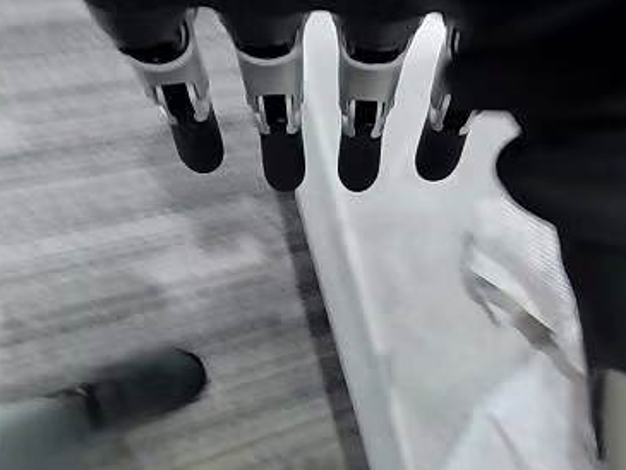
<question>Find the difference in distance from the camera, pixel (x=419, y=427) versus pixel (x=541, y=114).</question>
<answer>Approximately 21.9 cm</answer>
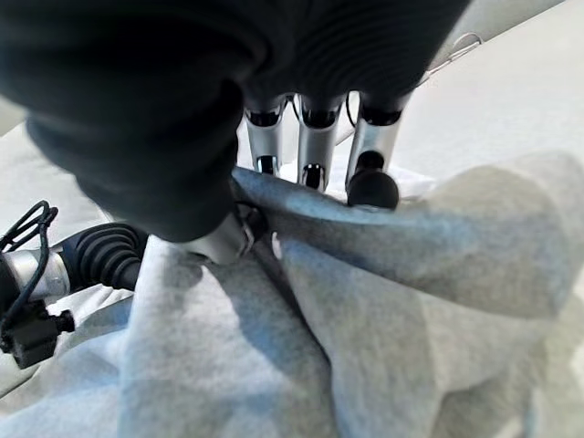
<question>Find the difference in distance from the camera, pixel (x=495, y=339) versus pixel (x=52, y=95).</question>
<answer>Approximately 6.5 cm</answer>
